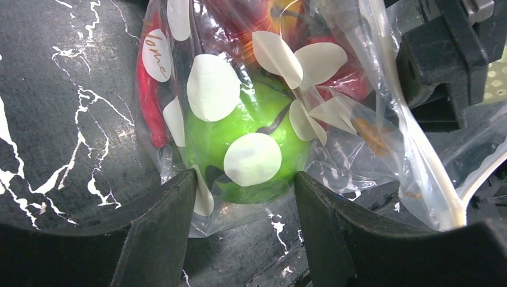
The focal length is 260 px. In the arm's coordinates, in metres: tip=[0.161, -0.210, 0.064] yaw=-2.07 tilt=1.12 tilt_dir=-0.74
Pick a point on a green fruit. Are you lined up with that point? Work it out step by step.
Green fruit: pixel (210, 137)
Spot straight below the gripper: (244, 176)
Gap right in the picture ~ -0.029 m
Gap up in the picture ~ 0.015 m
Picture right, in the arm's axes = (cos(yaw), sin(yaw)) = (cos(-2.07), sin(-2.07)) = (-0.479, -0.878)
Picture up, in the arm's axes = (-sin(yaw), cos(yaw)) = (0.878, -0.479)
Move = gap right * picture right + gap up * picture up = -0.029 * (-0.479, -0.878) + 0.015 * (0.878, -0.479) = (0.027, 0.018) m
New position = tip + move = (0.161, -0.210) + (0.027, 0.018) = (0.188, -0.192) m
Length of the move = sqrt(0.027**2 + 0.018**2) = 0.032 m
Lined up (within 0.02 m)? 0.032 >= 0.02, so no
